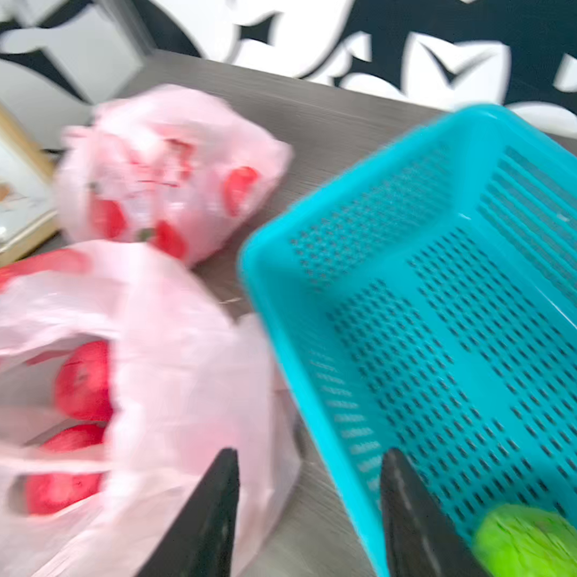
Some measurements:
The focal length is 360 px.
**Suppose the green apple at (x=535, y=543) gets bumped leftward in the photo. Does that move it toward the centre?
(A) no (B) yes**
(B)

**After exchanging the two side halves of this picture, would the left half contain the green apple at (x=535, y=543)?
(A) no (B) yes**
(B)

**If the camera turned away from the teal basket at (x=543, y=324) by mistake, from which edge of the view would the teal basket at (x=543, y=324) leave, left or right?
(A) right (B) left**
(A)

